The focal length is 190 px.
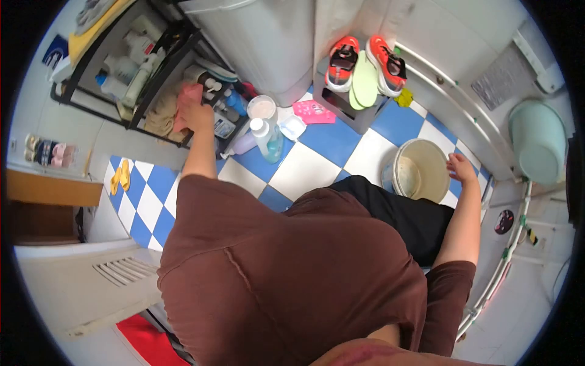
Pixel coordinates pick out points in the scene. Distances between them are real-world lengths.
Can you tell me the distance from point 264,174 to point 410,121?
801mm

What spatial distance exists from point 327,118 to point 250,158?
1.348ft

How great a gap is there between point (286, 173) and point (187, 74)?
0.607 metres

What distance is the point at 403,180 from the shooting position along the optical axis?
0.780 m

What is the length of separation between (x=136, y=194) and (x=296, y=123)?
1.166m

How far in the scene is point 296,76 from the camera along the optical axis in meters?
0.684

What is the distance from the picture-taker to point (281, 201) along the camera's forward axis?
0.813 metres

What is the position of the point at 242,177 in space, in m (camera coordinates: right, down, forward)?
(-0.236, -0.013, 0.855)

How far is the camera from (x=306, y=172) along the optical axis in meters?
0.837

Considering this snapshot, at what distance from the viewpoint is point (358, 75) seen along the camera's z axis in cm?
57.8

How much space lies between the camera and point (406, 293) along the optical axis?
0.183 m

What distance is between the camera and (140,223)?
0.961 meters

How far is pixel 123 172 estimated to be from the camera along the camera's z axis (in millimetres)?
977

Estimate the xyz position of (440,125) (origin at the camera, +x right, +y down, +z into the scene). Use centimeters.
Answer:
(81.0, -30.3, 77.2)

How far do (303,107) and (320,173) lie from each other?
0.321 meters

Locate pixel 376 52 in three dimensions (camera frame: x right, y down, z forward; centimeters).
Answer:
(30.1, -46.3, 51.5)

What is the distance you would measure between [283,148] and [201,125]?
0.451 meters

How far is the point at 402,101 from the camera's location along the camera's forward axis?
782mm
